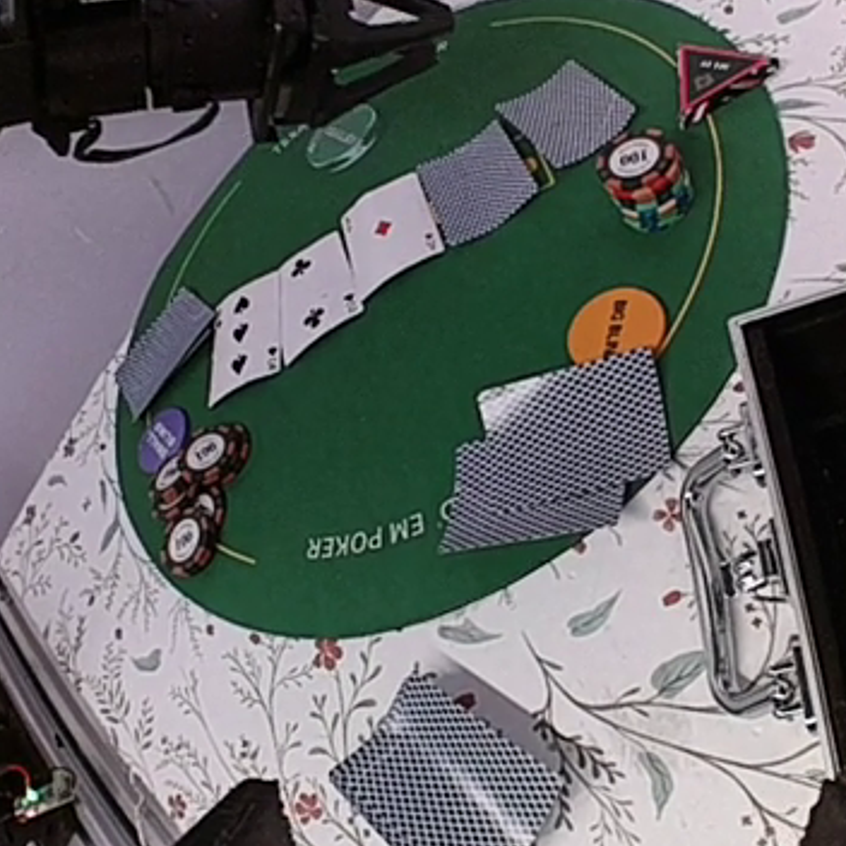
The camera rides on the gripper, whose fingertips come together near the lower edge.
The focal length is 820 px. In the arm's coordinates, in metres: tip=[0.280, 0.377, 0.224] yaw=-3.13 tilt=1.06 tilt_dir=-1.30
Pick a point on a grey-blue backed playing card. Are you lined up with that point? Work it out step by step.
Grey-blue backed playing card: pixel (457, 801)
Where the gripper would land, going straight down: (794, 831)
Offset right in the image ~ -0.129 m
Offset up in the image ~ 0.020 m
Image right, in the arm's axes = (cos(yaw), sin(yaw)) = (cos(-3.13), sin(-3.13)) = (-1.000, -0.012)
Image up, in the arm's axes = (-sin(yaw), cos(yaw)) = (0.012, -1.000)
Move = offset right * image right + offset up * image up = -0.129 * (-1.000, -0.012) + 0.020 * (0.012, -1.000) = (0.129, -0.018) m
Goal = tip + move = (0.280, 0.377) + (0.129, -0.018) = (0.409, 0.359) m
Length of the move = sqrt(0.129**2 + (-0.018)**2) = 0.130 m
Lined up (within 0.02 m)? 0.130 >= 0.02, so no
